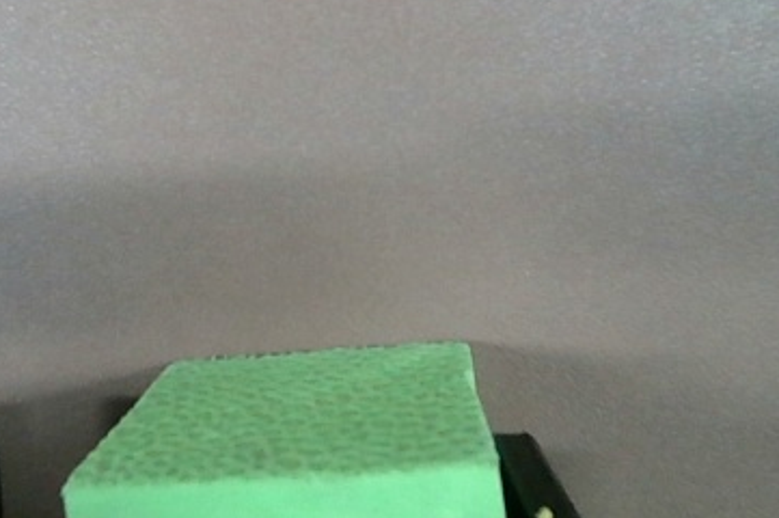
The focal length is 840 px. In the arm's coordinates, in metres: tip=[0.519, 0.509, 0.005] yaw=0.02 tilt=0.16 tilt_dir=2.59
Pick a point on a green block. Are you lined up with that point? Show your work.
Green block: pixel (294, 506)
Where the gripper would land: (247, 447)
Error right in the image ≈ 0.016 m
Error up in the image ≈ 0.015 m, ignoring height (the point only appears below the landing spot because of the viewpoint)
Image right, in the arm's axes = (cos(yaw), sin(yaw)) = (cos(0.02), sin(0.02)) = (1.000, 0.020)
Image up, in the arm's axes = (-sin(yaw), cos(yaw)) = (-0.020, 1.000)
Move = error right * image right + error up * image up = 0.016 * (1.000, 0.020) + 0.015 * (-0.020, 1.000) = (0.016, 0.015) m
Target = tip + move = (0.519, 0.509) + (0.016, 0.015) = (0.535, 0.524) m
Distance to move = sqrt(0.016^2 + 0.015^2) = 0.022 m
Lined up (within 0.02 m)? 0.022 >= 0.02, so no
